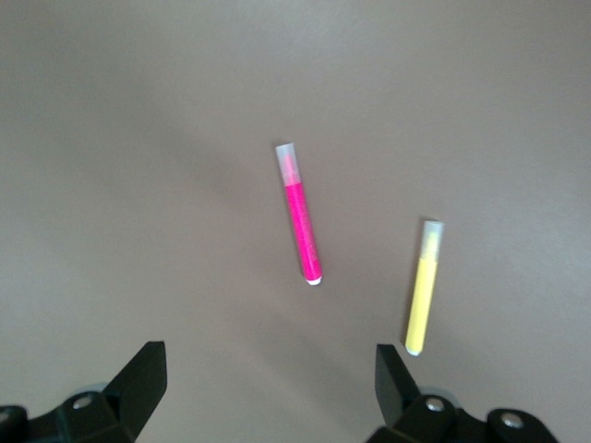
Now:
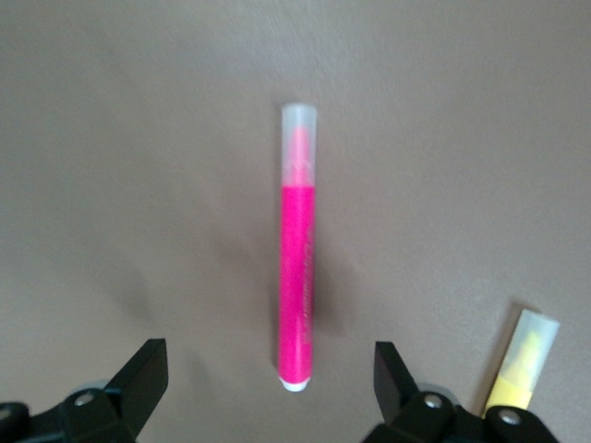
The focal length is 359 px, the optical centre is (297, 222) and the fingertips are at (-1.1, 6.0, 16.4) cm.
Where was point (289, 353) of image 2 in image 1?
[307, 265]
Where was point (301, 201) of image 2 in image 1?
[296, 192]
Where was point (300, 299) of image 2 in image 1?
[306, 239]
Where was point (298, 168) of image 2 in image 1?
[290, 175]
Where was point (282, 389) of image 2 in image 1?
[308, 285]
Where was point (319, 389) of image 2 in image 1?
[329, 283]
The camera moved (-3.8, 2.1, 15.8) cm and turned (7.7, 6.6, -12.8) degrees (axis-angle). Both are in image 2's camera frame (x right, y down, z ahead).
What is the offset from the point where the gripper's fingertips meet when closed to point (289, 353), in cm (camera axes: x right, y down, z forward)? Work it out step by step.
In image 1: (307, 265)
Lens distortion: small
Corrected for the turn = (307, 265) rotated by (-7.7, -6.6, 12.8) degrees = (250, 312)
Parallax in y = 312 - 353 = -41 px
Pixels from centre = 312 - 222 = 90 px
Depth = (focal length · move down - pixels from centre · move ahead) / parallax = (359 · 2.1 - 90 · 15.8) / (-41) = (753.9 - 1422) / (-41) = -668.1 / (-41) = 16.3 cm
Right of the camera = (x - centre x) · depth / focal length = (289 - 297) · 16.3 / 359 = -0.4 cm
Down from the camera = (y - centre y) · depth / focal length = (353 - 222) · 16.3 / 359 = 5.9 cm
Offset = (right, down, depth) - fingertips = (-0.4, 5.9, 16.3) - (-1.1, 6.0, 16.4) = (0.7, -0.1, -0.1) cm
Between the fingers? yes
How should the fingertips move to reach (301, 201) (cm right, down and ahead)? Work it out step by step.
In image 1: (296, 192)
Lens distortion: small
Corrected for the turn = (296, 192) rotated by (-7.7, -6.6, 12.8) degrees = (256, 236)
Parallax in x = 256 - 301 = -45 px
Pixels from centre = 256 - 297 = -41 px
Depth = (focal length · move right - pixels from centre · move ahead) / parallax = (359 · (-3.8) - (-41) · 15.8) / (-45) = (-1364.2 - (-647.8)) / (-45) = -716.4 / (-45) = 15.9 cm
Right of the camera = (x - centre x) · depth / focal length = (301 - 297) · 15.9 / 359 = 0.2 cm
Down from the camera = (y - centre y) · depth / focal length = (201 - 222) · 15.9 / 359 = -0.9 cm
Offset = (right, down, depth) - fingertips = (0.2, -0.9, 15.9) - (-1.1, 6.0, 16.4) = (1.3, -6.9, -0.5) cm
Between the fingers? no
